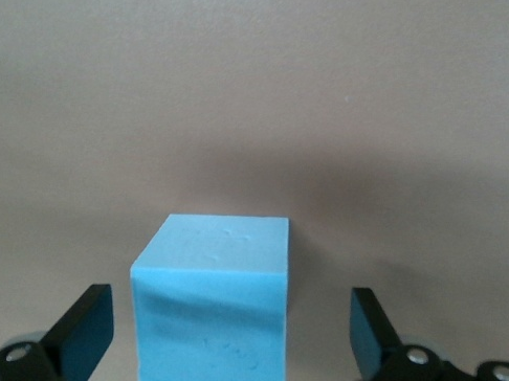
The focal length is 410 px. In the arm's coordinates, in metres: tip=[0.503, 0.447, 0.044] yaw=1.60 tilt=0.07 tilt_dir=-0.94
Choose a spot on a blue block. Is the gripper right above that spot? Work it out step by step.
Blue block: at (209, 277)
Where the gripper would land: (235, 295)
Gap right in the image ≈ -0.008 m
Gap up in the image ≈ 0.015 m
Image right, in the arm's axes = (cos(yaw), sin(yaw)) = (cos(1.60), sin(1.60)) = (-0.029, 1.000)
Image up, in the arm's axes = (-sin(yaw), cos(yaw)) = (-1.000, -0.029)
Move = gap right * image right + gap up * image up = -0.008 * (-0.029, 1.000) + 0.015 * (-1.000, -0.029) = (-0.015, -0.008) m
Target = tip + move = (0.503, 0.447) + (-0.015, -0.008) = (0.488, 0.439) m
Length of the move = sqrt((-0.015)^2 + (-0.008)^2) = 0.017 m
Lined up (within 0.02 m)? 0.017 < 0.02, so yes
